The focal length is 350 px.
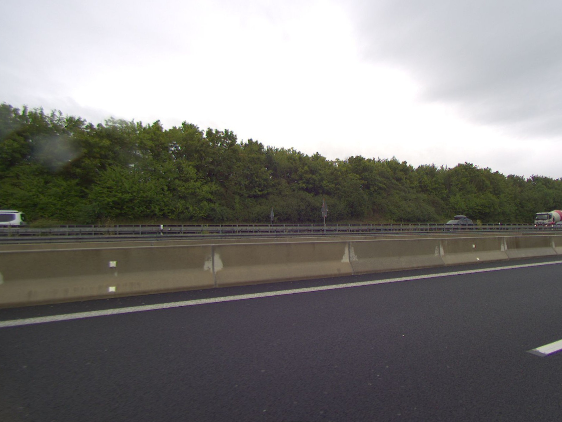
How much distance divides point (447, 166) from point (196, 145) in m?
56.6

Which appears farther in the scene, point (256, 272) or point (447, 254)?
point (447, 254)

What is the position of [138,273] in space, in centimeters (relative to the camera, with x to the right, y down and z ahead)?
(-258, 109, 644)

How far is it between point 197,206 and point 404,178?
4351cm

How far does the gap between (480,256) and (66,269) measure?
11.4 m

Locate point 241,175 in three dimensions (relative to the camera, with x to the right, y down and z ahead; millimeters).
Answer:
(-5750, -5042, 51236)

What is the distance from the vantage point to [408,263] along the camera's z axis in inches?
373

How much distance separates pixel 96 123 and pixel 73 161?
16.1ft

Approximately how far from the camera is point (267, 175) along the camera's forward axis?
50.3 m

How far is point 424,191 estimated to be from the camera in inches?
2645

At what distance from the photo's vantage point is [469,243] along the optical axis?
10.8 m

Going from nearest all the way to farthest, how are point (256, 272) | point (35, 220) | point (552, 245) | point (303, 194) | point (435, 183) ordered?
1. point (256, 272)
2. point (552, 245)
3. point (35, 220)
4. point (303, 194)
5. point (435, 183)

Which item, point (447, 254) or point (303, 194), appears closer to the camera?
point (447, 254)

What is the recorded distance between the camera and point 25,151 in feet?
130

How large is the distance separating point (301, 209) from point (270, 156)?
942cm

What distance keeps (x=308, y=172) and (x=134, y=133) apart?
80.4 ft

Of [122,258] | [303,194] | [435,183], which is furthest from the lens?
[435,183]

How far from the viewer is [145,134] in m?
43.7

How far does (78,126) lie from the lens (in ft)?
142

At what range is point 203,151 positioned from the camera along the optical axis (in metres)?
49.2

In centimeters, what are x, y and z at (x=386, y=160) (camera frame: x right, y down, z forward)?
(2197, -1019, 7086)

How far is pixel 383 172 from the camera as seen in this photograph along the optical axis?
216 feet

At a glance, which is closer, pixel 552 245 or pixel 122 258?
pixel 122 258
